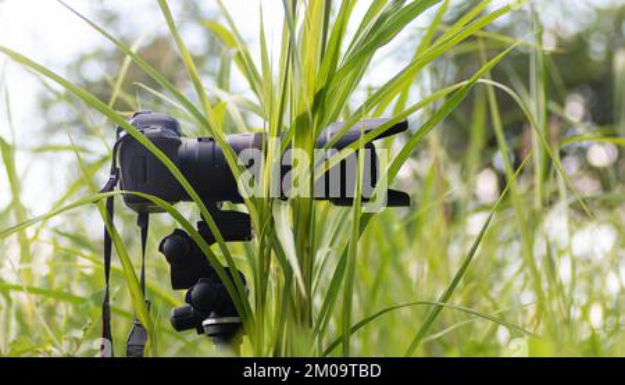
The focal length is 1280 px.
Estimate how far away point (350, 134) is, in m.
1.32
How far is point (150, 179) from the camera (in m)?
1.38
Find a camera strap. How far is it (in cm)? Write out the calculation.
Location: (106, 307)
Edge pixels: (117, 132), (128, 355)
Apparent span = sqrt((128 - 117)^2 + (355 - 132)^2) = 223 px
Actual span ≈ 24.0 cm
Distance from the camera = focal length * actual span / apparent span = 1280 * 24.0 / 223 = 137.8 cm
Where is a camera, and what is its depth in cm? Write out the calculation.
Location: (222, 189)
Edge pixels: (106, 242), (406, 128)
Apparent span = sqrt((406 - 106)^2 + (242 - 128)^2) = 321 px
Actual span ≈ 34.5 cm
Distance from the camera = focal length * actual span / apparent span = 1280 * 34.5 / 321 = 137.6 cm
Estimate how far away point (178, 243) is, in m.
1.41
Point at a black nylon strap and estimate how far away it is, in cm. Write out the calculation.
Location: (106, 256)
Edge pixels: (106, 356), (117, 131)
Apparent span = sqrt((117 - 106)^2 + (356 - 131)^2) = 225 px
Actual span ≈ 23.8 cm
Distance from the camera = focal length * actual span / apparent span = 1280 * 23.8 / 225 = 135.4 cm
